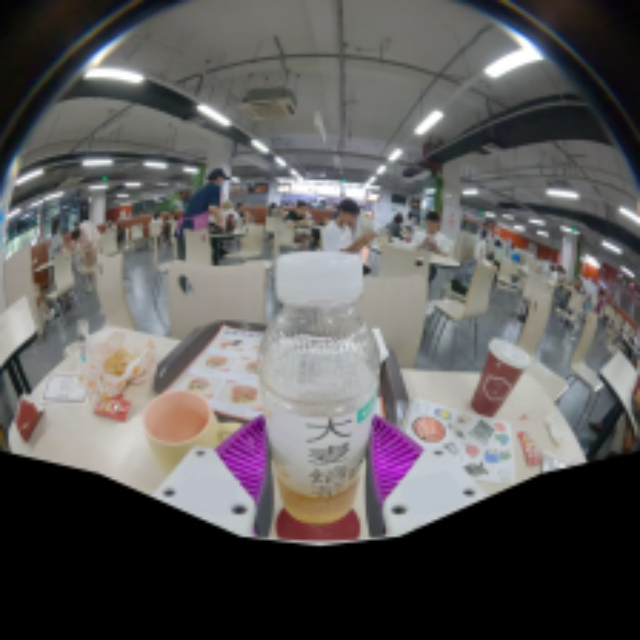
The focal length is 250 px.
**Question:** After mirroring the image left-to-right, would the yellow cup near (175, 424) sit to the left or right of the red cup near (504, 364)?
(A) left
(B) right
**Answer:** B

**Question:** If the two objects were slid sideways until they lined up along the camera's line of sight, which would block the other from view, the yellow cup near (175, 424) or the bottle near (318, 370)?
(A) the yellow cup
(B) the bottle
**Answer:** B

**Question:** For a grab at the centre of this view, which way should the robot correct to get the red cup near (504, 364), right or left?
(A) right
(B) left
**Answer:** A

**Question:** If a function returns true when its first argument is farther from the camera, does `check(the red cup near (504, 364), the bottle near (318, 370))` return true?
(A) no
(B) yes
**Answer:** B

